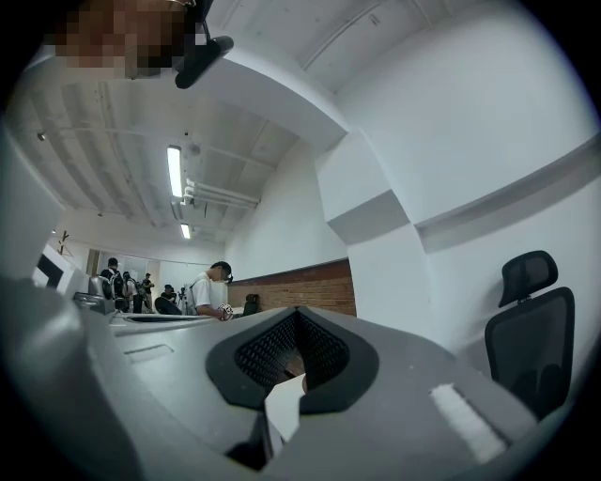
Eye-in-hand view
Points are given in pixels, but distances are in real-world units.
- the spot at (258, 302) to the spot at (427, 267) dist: 2.55 meters
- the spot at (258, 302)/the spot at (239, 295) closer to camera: the spot at (258, 302)
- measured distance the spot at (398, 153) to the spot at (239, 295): 4.18 meters
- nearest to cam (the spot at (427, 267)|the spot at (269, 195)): the spot at (427, 267)
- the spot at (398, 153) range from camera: 0.64 meters
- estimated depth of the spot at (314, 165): 1.34 meters
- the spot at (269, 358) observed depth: 0.07 meters
